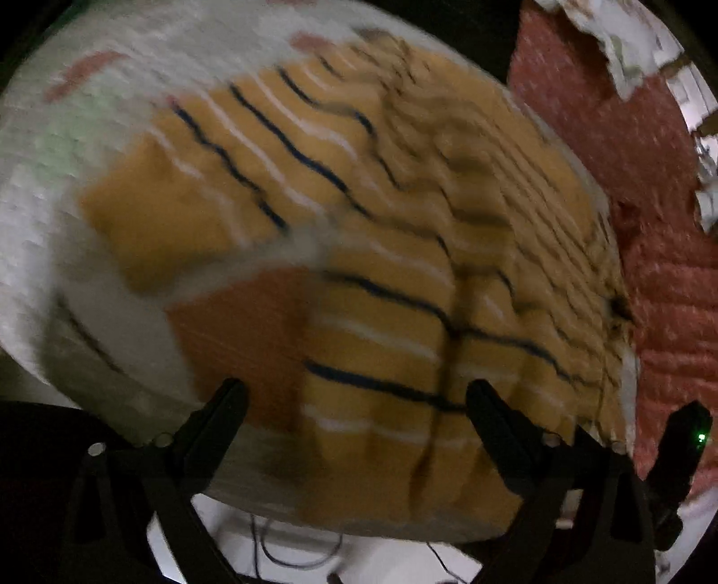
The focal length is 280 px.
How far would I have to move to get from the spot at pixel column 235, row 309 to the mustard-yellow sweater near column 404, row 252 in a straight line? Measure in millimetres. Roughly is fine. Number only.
86
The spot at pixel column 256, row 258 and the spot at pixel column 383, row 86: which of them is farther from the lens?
spot at pixel column 383, row 86
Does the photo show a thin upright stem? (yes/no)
no
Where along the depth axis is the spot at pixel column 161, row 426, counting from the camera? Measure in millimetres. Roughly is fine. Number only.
99
